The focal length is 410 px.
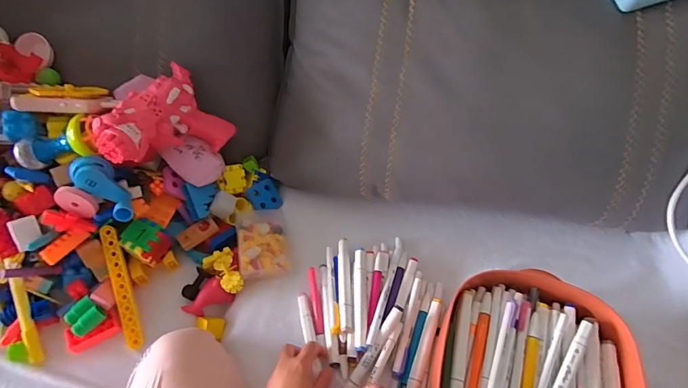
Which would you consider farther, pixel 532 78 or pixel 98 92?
pixel 98 92

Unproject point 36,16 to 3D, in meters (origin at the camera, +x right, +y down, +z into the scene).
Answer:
(-0.488, -0.282, 0.652)

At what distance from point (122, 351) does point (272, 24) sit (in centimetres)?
56.7

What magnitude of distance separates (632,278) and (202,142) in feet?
2.256

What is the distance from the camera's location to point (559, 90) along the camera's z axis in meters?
0.539

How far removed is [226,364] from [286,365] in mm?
87

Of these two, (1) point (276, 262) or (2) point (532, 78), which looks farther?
(1) point (276, 262)

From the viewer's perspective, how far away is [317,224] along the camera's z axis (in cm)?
68.0

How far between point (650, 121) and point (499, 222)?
0.248 metres

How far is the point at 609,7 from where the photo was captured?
57.5cm

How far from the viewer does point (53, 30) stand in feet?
2.146

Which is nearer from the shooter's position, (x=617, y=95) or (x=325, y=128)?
(x=617, y=95)

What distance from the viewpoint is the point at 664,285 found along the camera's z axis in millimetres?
594

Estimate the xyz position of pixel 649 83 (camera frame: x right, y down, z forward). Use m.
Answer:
(0.412, -0.150, 0.554)

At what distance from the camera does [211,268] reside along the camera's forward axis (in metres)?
0.631

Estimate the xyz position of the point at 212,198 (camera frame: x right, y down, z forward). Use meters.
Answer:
(-0.212, 0.007, 0.663)

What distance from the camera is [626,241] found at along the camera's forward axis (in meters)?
0.653

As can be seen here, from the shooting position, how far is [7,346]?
1.819 ft

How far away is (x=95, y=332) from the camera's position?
57.0cm

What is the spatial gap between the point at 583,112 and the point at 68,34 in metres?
0.779

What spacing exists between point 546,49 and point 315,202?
0.414 m
